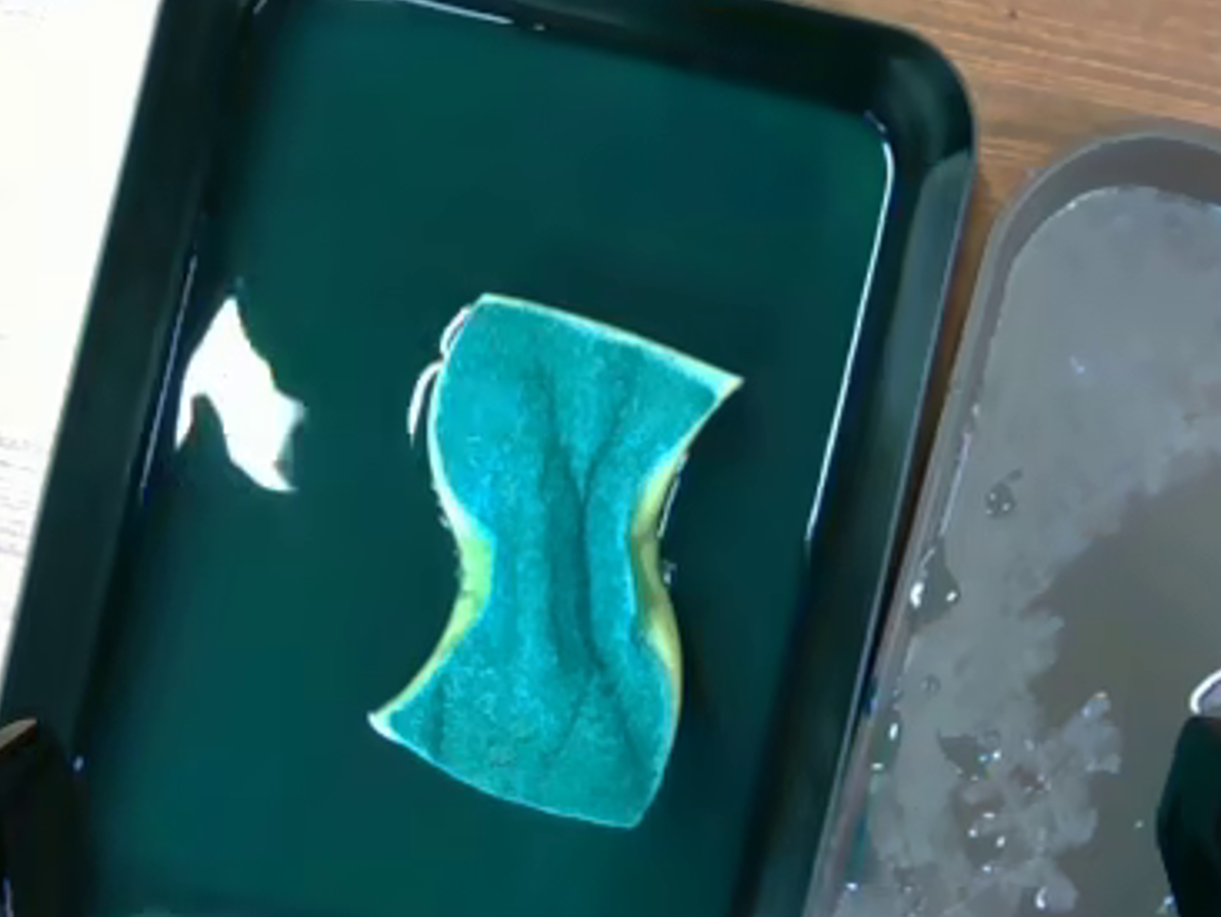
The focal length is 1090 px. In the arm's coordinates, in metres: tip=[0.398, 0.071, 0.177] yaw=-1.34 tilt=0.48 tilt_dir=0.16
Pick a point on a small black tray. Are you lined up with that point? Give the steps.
Small black tray: pixel (158, 228)
Spot straight below the gripper: (592, 558)
Offset right in the image ≈ -0.107 m
Offset up in the image ≈ 0.078 m
Image right, in the arm's axes = (cos(yaw), sin(yaw)) = (cos(-1.34), sin(-1.34)) = (0.229, -0.973)
Image up, in the arm's axes = (-sin(yaw), cos(yaw)) = (0.973, 0.229)
Move = offset right × image right + offset up × image up = -0.107 × (0.229, -0.973) + 0.078 × (0.973, 0.229) = (0.051, 0.122) m
New position = tip + move = (0.398, 0.071) + (0.051, 0.122) = (0.449, 0.193) m
Distance to move = √(0.051² + 0.122²) = 0.132 m
Lined up (within 0.02 m)? 0.132 ≥ 0.02, so no
